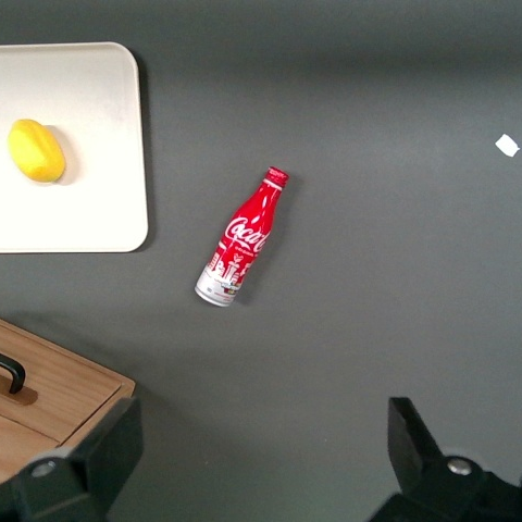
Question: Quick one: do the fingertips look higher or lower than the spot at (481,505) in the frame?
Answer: In the frame, the fingertips appear higher than the spot at (481,505).

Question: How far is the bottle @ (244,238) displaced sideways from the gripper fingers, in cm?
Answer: Roughly 4.5 centimeters left.

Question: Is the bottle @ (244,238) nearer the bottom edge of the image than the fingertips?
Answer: No.

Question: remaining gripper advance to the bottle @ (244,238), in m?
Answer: Around 0.368 meters to go.

